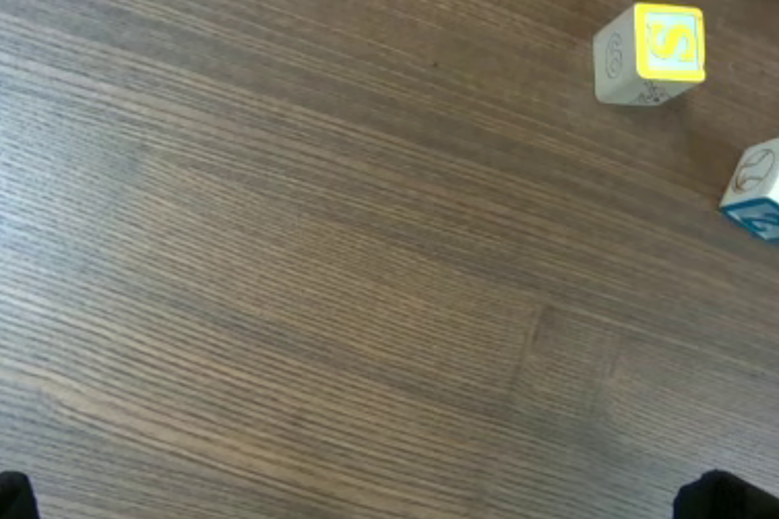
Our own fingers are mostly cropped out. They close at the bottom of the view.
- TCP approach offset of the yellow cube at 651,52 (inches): 7.6
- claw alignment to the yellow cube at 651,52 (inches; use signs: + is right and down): (4.2, -1.4)
